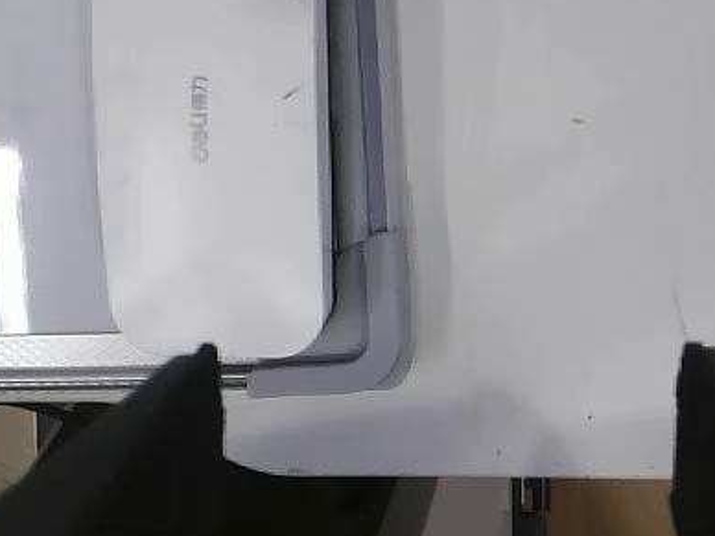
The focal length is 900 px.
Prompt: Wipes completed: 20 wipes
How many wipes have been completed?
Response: 20 wipes

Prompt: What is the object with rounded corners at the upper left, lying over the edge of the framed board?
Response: It is a white whiteboard eraser.

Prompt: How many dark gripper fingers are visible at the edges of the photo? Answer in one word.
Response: Two

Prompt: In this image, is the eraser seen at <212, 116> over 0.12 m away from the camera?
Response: Yep

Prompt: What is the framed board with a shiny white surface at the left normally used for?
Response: Writing with markers

